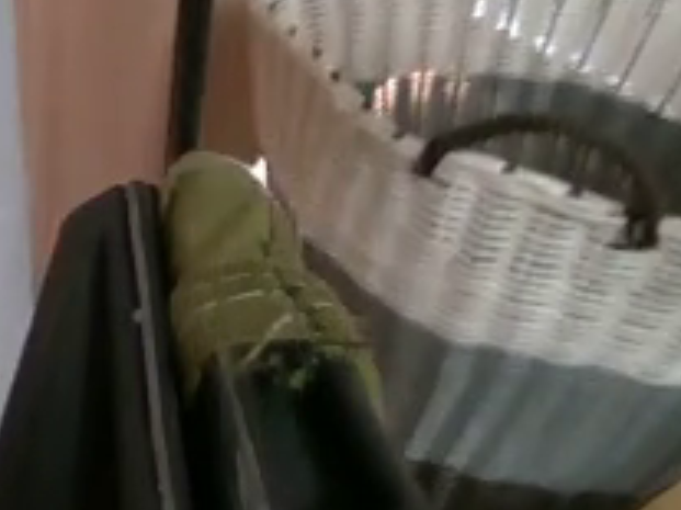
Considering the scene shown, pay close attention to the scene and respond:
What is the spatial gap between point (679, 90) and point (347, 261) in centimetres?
34.3

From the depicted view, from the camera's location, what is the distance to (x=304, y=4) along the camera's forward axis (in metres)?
0.93

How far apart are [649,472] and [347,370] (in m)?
0.81

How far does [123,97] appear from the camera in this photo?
1012mm

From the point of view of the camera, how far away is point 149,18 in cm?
97.6

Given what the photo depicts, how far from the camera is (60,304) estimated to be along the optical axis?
0.11m

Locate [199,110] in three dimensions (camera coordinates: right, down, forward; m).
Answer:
(-0.093, -0.094, 0.701)

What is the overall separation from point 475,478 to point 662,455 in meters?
0.13

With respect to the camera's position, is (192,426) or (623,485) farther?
(623,485)

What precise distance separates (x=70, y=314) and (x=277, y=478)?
0.03 metres

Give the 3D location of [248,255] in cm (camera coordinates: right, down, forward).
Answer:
(-1.0, 0.0, 11.5)

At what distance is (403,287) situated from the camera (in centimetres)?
78.0

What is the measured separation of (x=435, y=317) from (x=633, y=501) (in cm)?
25.5

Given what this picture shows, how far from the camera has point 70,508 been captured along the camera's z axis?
0.08 meters

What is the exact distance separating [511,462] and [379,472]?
30.69 inches

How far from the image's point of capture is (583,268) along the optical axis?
726mm

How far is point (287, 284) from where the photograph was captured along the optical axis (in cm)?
11.2

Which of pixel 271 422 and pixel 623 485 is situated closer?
pixel 271 422

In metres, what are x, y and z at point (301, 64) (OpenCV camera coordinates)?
(-0.032, -0.134, 0.777)

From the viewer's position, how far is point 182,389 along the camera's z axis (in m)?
0.10
